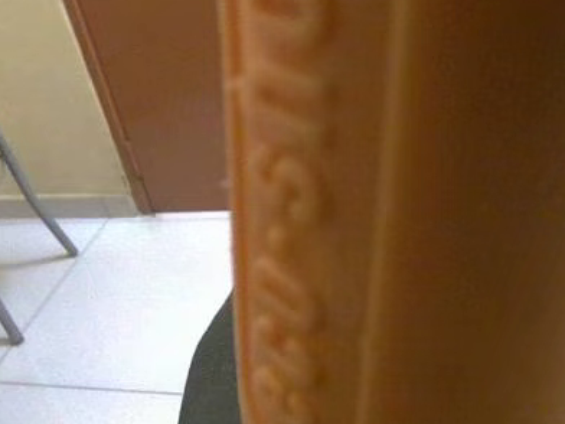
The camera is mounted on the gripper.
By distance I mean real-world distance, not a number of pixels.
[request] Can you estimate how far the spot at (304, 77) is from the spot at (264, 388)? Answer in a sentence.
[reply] My estimate is 0.036 m.
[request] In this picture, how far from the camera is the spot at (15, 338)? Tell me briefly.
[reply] About 1.256 m from the camera.
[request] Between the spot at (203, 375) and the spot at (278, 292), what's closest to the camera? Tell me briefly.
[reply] The spot at (278, 292), it seems.
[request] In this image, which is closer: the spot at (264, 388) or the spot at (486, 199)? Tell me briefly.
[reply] The spot at (486, 199), by the look of it.
